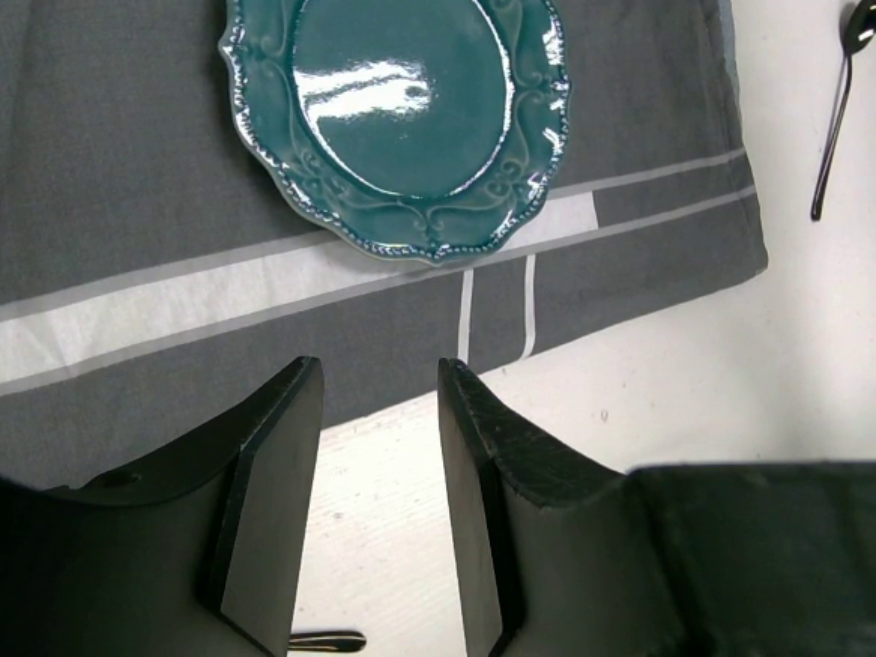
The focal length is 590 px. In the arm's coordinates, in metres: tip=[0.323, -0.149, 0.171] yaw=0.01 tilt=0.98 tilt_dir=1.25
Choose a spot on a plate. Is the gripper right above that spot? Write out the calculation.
Plate: pixel (397, 62)
Spot straight below the gripper: (253, 343)
Error right in the image ≈ 0.076 m
Error up in the image ≈ 0.149 m
Image right, in the arm's axes = (cos(yaw), sin(yaw)) = (cos(0.01), sin(0.01)) = (1.000, 0.010)
Image up, in the arm's axes = (-sin(yaw), cos(yaw)) = (-0.010, 1.000)
Move = error right × image right + error up × image up = 0.076 × (1.000, 0.010) + 0.149 × (-0.010, 1.000) = (0.075, 0.150) m
Goal = tip + move = (0.323, -0.149) + (0.075, 0.150) = (0.398, 0.001) m
Distance to move = √(0.075² + 0.150²) = 0.168 m
Lined up (within 0.02 m)? 0.168 ≥ 0.02, so no
